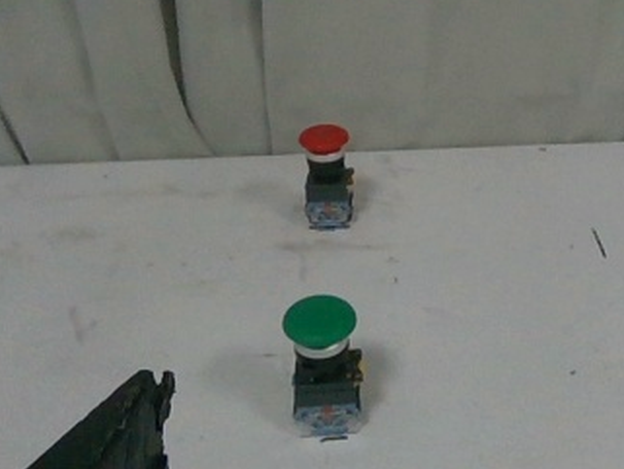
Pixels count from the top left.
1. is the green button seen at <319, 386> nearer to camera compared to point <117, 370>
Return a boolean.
True
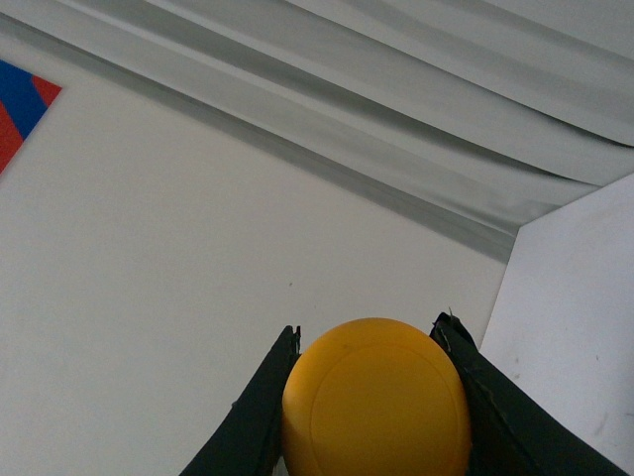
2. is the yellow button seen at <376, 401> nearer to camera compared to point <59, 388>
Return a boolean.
True
